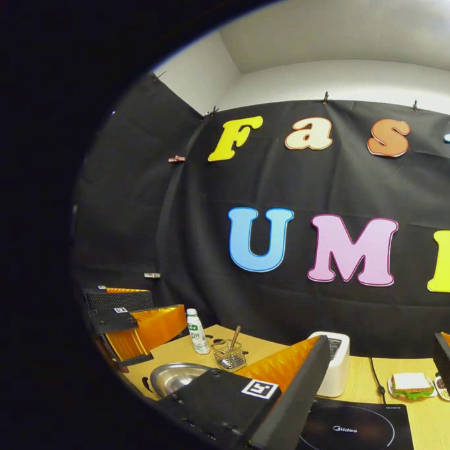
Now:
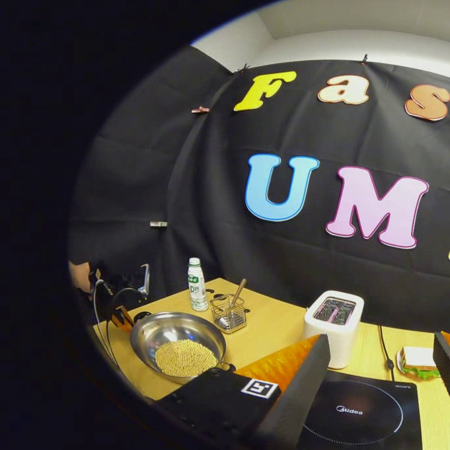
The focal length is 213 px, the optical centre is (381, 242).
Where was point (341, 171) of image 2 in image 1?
[315, 220]
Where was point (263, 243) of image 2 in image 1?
[252, 292]
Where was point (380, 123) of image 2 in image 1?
[345, 167]
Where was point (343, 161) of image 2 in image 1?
[316, 210]
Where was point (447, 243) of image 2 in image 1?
[424, 275]
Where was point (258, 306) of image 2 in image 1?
[255, 349]
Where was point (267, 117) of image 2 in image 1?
[240, 168]
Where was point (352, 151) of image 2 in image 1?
[323, 198]
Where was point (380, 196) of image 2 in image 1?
[353, 240]
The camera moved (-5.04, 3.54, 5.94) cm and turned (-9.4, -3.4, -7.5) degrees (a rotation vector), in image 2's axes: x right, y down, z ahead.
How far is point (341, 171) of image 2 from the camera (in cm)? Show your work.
Match in image 1: (315, 220)
Lens distortion: too large to triangulate
Estimated depth ≈ 83.4 cm
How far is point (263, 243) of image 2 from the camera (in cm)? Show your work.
Match in image 1: (252, 292)
Lens distortion: too large to triangulate
Estimated depth ≈ 83.2 cm
